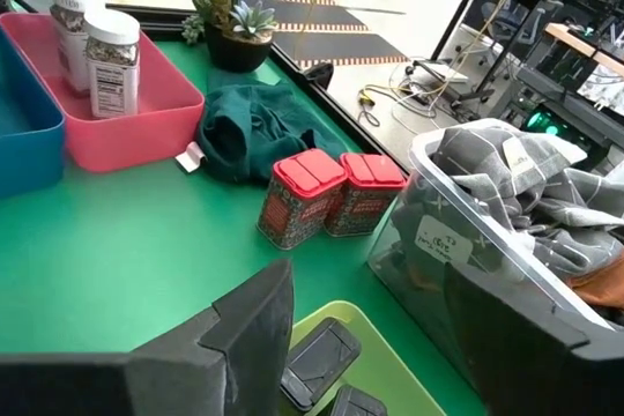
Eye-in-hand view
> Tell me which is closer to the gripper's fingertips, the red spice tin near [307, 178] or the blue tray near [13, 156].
The red spice tin.
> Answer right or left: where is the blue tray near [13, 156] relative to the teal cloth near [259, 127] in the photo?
Left.
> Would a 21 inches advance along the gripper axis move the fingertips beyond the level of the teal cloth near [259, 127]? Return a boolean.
True
